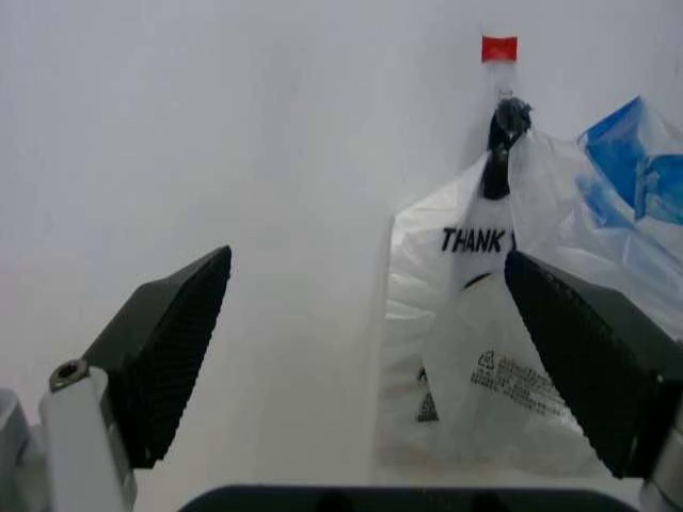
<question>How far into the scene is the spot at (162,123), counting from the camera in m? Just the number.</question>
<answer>0.453</answer>
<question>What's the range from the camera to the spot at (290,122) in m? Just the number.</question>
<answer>0.466</answer>
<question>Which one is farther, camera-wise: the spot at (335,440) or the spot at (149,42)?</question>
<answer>spot at (335,440)</answer>
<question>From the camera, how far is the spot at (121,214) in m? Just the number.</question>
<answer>0.466</answer>
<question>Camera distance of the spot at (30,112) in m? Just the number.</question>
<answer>0.439</answer>
